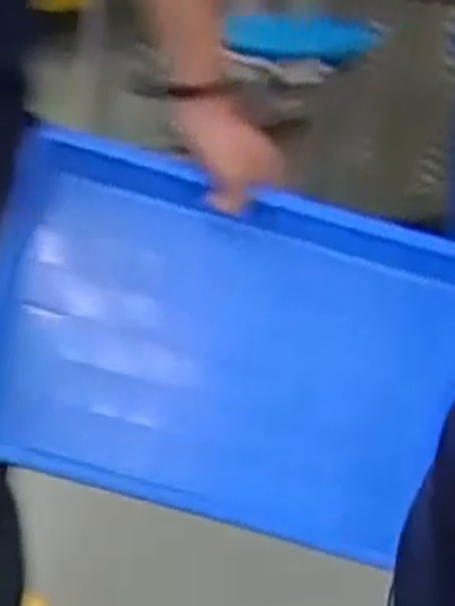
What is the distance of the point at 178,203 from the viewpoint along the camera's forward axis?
0.97m

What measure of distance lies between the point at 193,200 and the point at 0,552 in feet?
1.44

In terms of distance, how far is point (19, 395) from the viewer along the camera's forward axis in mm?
940

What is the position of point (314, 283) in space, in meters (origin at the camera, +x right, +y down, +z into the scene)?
(0.079, -0.017, 0.986)

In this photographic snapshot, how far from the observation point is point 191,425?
0.97 m

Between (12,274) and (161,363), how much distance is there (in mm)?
157

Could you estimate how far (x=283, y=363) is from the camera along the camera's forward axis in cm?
98.7

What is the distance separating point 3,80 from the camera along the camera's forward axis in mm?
890

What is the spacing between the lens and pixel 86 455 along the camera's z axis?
0.95 metres

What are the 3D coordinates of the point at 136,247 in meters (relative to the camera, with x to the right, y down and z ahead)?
(-0.083, -0.049, 0.974)

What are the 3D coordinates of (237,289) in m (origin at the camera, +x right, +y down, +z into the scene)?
(0.008, -0.011, 0.988)

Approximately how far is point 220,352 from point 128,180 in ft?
0.58

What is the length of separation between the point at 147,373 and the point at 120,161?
191mm

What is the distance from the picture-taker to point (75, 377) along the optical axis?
96.1 centimetres

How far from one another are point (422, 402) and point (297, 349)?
12.4 centimetres

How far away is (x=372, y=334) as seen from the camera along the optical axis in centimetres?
98.0

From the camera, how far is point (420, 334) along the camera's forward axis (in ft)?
3.18

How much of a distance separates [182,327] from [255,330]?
6.8cm
